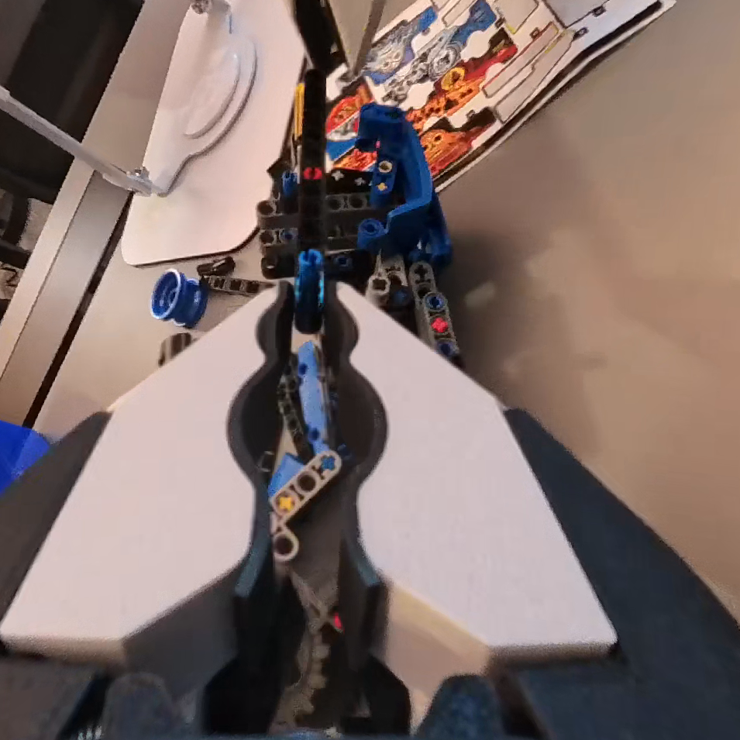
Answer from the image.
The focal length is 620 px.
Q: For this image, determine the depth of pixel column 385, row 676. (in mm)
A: Approx. 216 mm.
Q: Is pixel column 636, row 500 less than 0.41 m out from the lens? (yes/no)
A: Yes.
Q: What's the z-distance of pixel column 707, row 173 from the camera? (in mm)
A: Approx. 196 mm.
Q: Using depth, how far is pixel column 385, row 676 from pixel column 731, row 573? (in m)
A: Approx. 0.111 m.
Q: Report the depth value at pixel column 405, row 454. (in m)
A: Approx. 0.088 m.
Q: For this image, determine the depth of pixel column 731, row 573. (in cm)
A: Approx. 16.8 cm.
